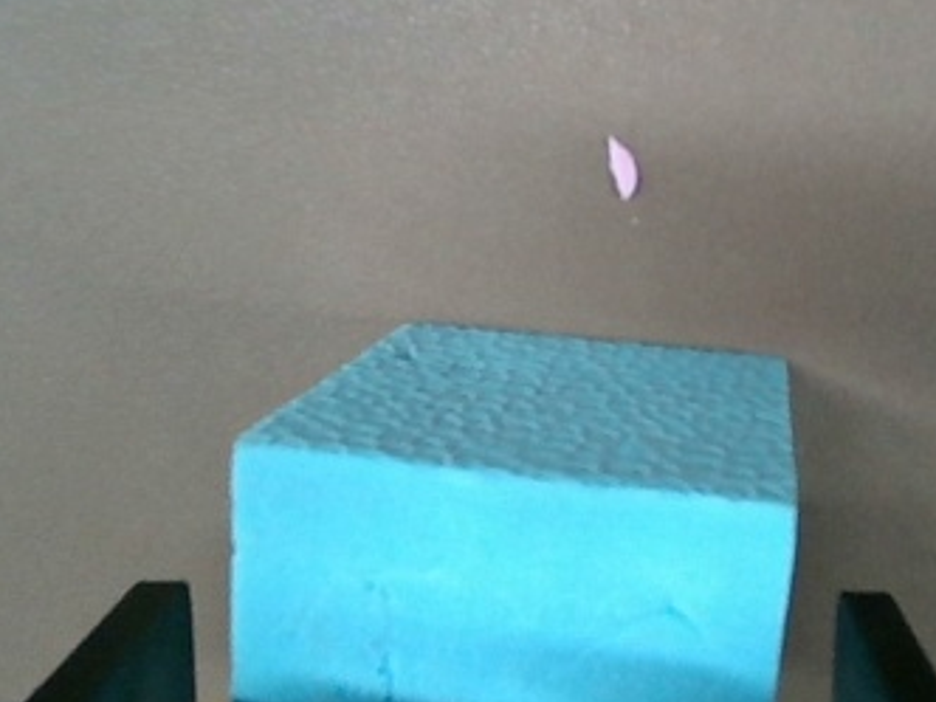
from the fingertips, is the cyan block at (x=514, y=565) under 4 centimeters away
(yes/no)
=> No
